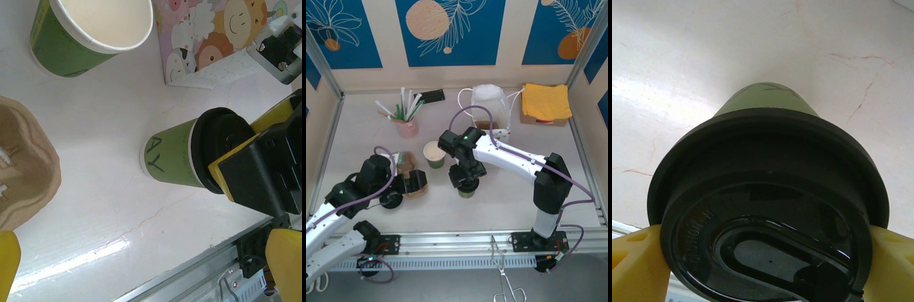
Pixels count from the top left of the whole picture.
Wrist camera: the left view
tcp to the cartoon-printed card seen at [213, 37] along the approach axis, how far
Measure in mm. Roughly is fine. About 253 mm
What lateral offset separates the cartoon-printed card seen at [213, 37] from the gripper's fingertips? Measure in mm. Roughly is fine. 86 mm right
